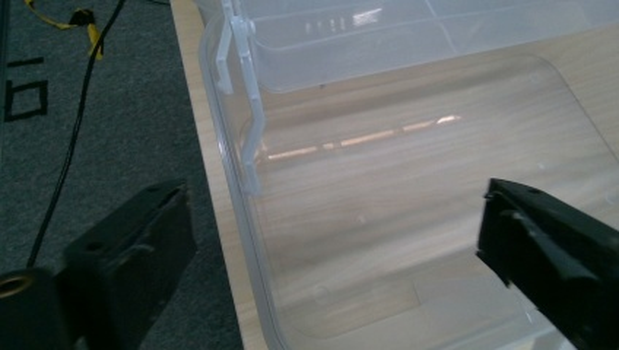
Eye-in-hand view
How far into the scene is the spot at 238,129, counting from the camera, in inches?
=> Approximately 10.0 inches.
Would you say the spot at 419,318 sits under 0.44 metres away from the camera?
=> Yes.
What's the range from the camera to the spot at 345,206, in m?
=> Approximately 0.240 metres.
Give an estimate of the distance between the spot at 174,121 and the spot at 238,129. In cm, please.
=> Approximately 80.6 centimetres.
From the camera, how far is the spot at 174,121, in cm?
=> Approximately 96.5 centimetres.
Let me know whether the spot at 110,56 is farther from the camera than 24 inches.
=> Yes.
